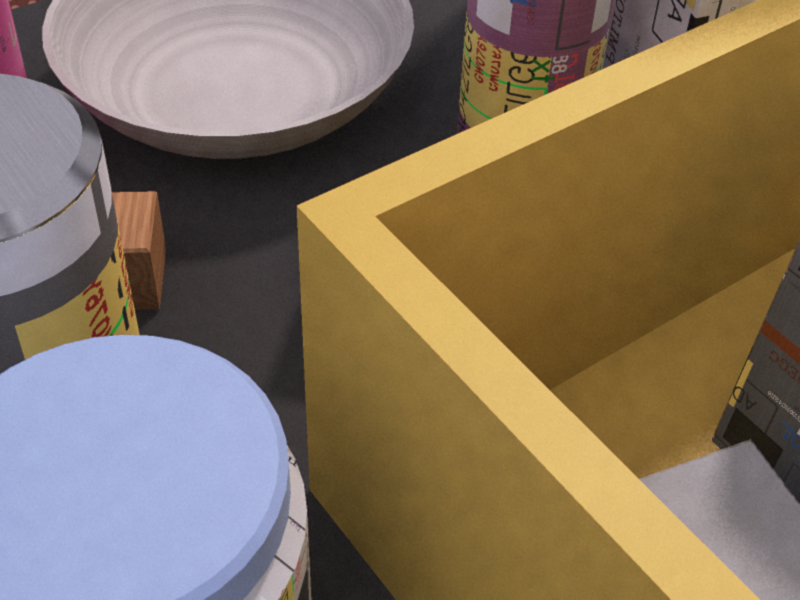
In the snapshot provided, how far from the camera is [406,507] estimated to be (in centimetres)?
31.6

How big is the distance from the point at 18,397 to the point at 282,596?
0.07 metres

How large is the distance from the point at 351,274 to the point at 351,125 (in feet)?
0.76

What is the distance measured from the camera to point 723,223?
0.41 metres

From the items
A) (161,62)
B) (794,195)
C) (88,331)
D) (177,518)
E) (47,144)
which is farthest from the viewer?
(161,62)

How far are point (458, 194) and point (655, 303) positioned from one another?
13.3cm

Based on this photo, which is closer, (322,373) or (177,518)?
(177,518)

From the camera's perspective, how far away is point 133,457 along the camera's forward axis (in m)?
0.26

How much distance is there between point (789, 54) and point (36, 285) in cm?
22.5

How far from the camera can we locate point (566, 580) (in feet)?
0.84

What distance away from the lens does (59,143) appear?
30.2cm

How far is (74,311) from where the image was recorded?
12.38 inches

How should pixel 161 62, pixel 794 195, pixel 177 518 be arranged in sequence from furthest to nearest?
pixel 161 62, pixel 794 195, pixel 177 518

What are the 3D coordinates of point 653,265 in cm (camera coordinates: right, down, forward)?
(8.2, -1.1, 39.5)

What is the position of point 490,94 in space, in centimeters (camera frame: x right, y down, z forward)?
(3.4, -7.6, 45.3)

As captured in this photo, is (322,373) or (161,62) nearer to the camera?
(322,373)

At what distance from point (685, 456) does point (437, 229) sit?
0.13 meters

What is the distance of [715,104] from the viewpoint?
1.162ft

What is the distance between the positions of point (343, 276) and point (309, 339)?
1.64 inches

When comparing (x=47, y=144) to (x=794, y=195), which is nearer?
(x=47, y=144)

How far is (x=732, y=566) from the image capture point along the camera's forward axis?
0.32 meters

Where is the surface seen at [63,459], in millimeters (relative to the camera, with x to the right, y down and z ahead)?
(-71, 34, 256)

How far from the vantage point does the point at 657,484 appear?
0.34 metres
